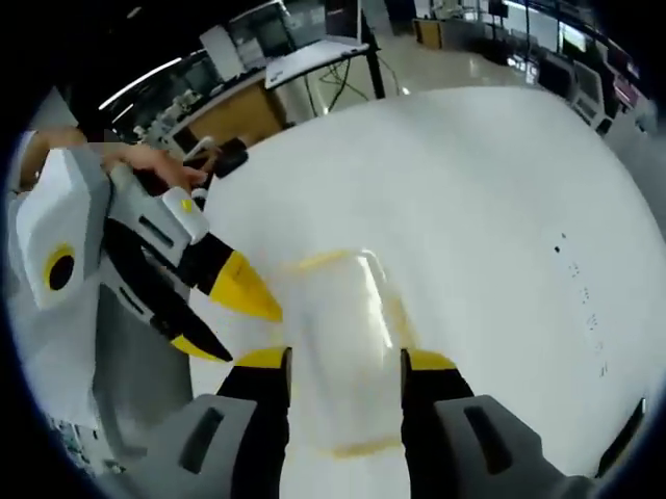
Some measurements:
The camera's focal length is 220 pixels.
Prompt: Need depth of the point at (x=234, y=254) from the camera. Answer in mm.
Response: I'd estimate 108 mm.

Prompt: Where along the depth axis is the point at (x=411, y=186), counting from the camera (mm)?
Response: Around 307 mm.

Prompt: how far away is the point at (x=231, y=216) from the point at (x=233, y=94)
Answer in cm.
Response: About 164.2 cm.

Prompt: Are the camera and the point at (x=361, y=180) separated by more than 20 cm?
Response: Yes.

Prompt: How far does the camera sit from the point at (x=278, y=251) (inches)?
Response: Its depth is about 12.4 in.

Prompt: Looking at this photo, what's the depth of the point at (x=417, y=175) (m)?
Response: Close to 0.314 m.

